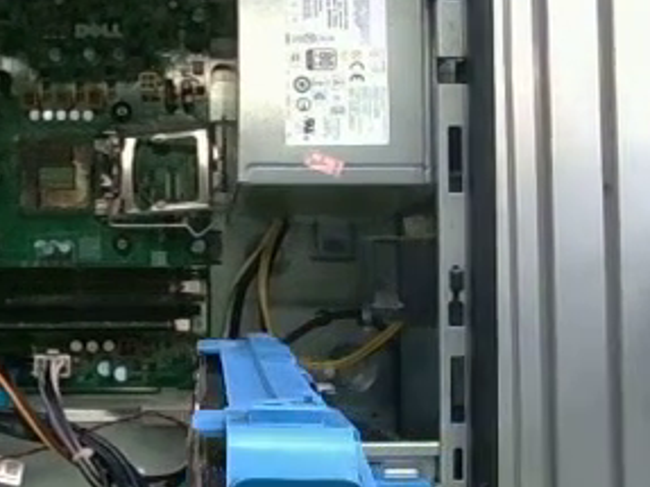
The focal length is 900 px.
**Question:** Report the depth value at the point at column 125, row 66. Give it in meters.
**Answer:** Approximately 0.504 metres.

**Question:** dist the point at column 125, row 66 to the point at column 164, row 306, in meters?
**Answer:** Approximately 0.138 metres.

**Question:** what is distance of the point at column 254, row 402 to the camera
Give it in meters.
**Answer:** Approximately 0.132 metres.

